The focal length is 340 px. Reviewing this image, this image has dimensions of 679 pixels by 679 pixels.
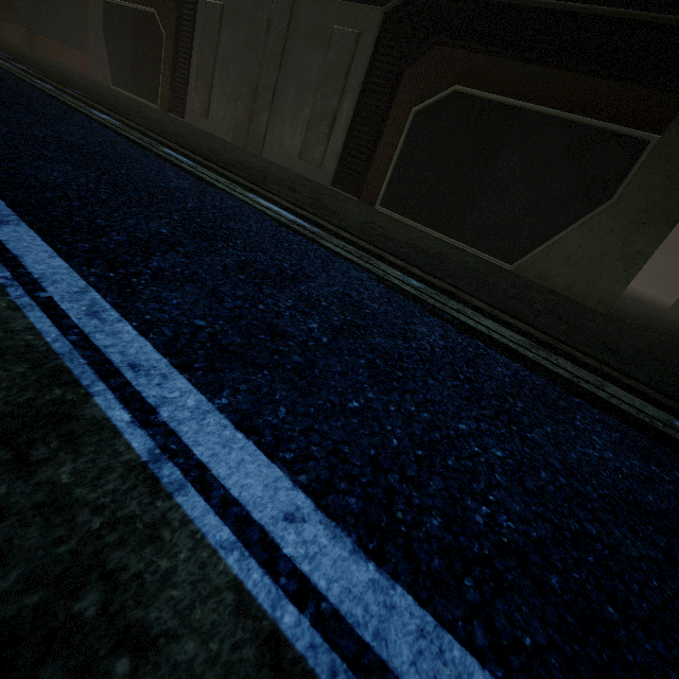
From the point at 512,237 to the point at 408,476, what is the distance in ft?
27.5

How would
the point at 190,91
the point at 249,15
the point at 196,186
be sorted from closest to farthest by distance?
1. the point at 196,186
2. the point at 249,15
3. the point at 190,91

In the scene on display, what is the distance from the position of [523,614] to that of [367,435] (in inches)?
29.5

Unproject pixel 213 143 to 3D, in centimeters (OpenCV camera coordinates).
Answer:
(-362, -564, 978)

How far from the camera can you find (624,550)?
4.65 ft

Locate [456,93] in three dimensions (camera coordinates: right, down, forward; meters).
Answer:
(2.82, -5.91, 8.17)

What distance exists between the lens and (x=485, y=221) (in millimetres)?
8398

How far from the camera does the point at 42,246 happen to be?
1880 mm

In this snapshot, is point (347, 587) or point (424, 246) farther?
point (424, 246)

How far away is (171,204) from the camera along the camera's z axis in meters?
3.41

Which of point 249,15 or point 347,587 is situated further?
point 249,15

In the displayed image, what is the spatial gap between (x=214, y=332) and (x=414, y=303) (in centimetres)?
215

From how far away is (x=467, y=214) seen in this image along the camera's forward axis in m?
8.59

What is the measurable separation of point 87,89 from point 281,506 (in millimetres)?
14905

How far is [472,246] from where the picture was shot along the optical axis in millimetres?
8680

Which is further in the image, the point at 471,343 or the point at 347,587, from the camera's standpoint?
the point at 471,343

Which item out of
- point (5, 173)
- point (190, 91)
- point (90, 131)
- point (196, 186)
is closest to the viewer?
point (5, 173)

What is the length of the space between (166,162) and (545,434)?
5.94m

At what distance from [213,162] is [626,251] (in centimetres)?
852

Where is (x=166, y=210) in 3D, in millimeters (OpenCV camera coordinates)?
(-1623, -1206, 3176)

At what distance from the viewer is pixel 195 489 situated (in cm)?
101

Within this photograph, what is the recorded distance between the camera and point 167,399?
126 centimetres

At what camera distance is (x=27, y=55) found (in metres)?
14.6
